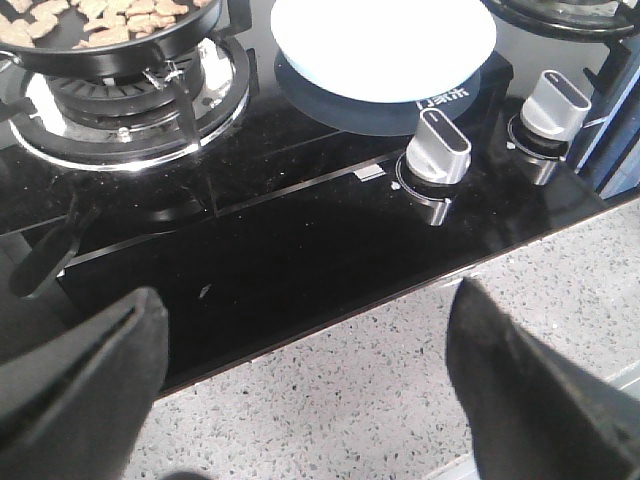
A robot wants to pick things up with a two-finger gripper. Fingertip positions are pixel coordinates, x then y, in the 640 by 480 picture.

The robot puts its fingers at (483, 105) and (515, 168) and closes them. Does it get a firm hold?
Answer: No

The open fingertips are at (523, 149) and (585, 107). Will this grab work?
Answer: Yes

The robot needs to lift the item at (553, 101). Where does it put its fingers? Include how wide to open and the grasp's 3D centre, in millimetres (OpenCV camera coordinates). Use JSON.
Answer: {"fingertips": [[511, 107], [587, 130]], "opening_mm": 53, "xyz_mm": [164, -71, 354]}

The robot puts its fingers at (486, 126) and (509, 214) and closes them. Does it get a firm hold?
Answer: No

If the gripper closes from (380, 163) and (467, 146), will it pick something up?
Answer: Yes

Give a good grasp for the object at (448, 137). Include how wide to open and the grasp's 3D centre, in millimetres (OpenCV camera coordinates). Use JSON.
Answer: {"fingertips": [[404, 128], [457, 205]], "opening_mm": 73, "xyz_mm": [72, -36, 327]}

